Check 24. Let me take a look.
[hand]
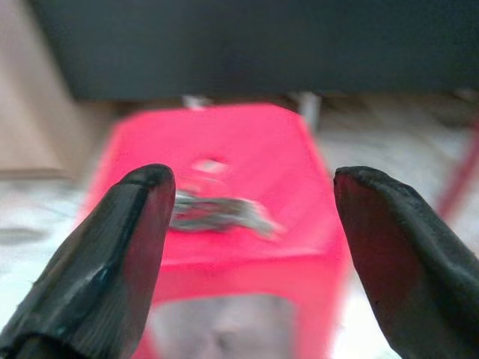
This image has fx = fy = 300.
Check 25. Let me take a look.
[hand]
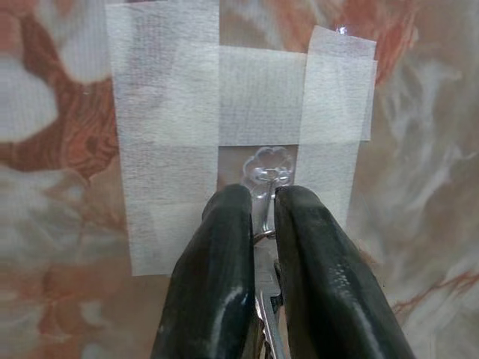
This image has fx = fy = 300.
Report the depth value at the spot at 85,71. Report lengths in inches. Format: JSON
{"result_in": 3.6}
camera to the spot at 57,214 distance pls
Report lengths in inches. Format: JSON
{"result_in": 4.0}
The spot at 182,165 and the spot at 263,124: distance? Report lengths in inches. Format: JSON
{"result_in": 1.3}
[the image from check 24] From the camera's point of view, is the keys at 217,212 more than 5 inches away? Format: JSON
{"result": true}
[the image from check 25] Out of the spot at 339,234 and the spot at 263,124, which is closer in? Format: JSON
{"result": "spot at 339,234"}
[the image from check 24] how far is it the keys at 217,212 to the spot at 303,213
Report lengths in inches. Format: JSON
{"result_in": 3.2}
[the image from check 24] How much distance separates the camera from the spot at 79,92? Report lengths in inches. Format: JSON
{"result_in": 35.2}
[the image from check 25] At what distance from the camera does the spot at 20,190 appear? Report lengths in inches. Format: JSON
{"result_in": 3.8}
